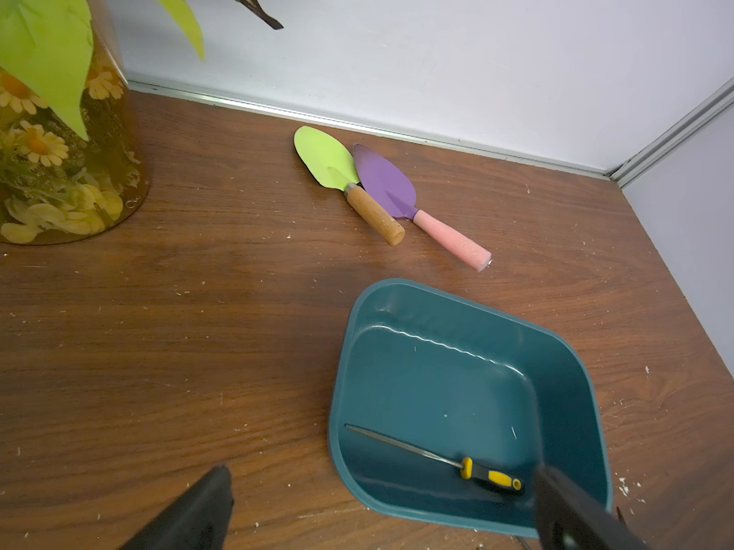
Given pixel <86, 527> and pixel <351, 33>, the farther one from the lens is pixel <351, 33>.
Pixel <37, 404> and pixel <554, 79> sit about sixty-six centimetres from each other.
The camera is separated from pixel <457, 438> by twenty-eight centimetres.
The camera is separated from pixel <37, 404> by twenty-one centimetres.
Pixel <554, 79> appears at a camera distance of forty-seven centimetres.
